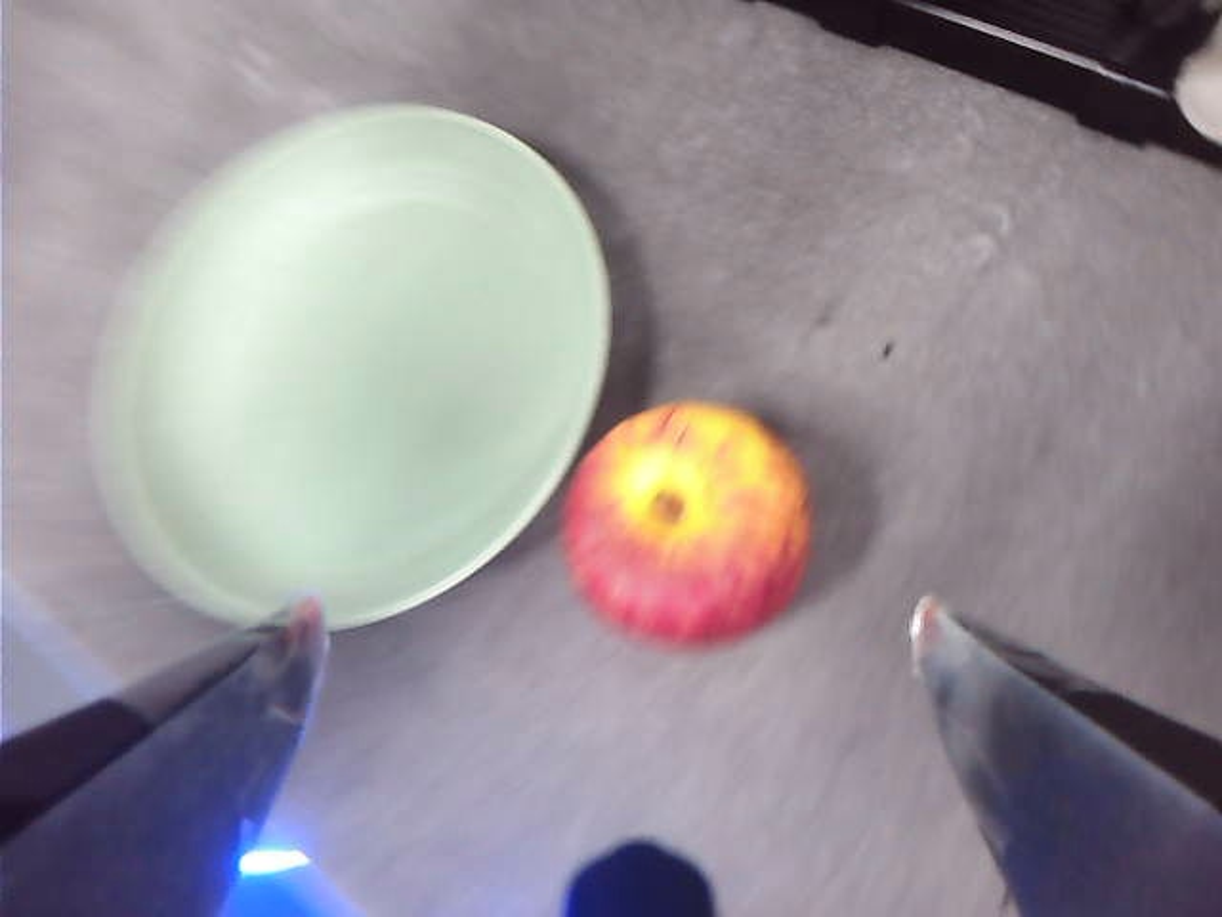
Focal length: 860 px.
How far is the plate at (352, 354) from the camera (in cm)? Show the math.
True size ≈ 22.5 cm
Edges: (124, 543), (575, 196)
Apparent size = sqrt((575 - 124)^2 + (543 - 196)^2) = 569 px
Depth = focal length * true size / apparent size = 860 * 22.5 / 569 = 34.0 cm
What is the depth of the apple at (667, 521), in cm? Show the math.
True size ≈ 6.9 cm
Edges: (564, 521), (810, 521)
Apparent size = 810 - 564 = 246 px
Depth = focal length * true size / apparent size = 860 * 6.9 / 246 = 24.1 cm
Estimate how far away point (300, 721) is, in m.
0.11
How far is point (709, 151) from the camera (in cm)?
33.0
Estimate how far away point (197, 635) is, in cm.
32.7
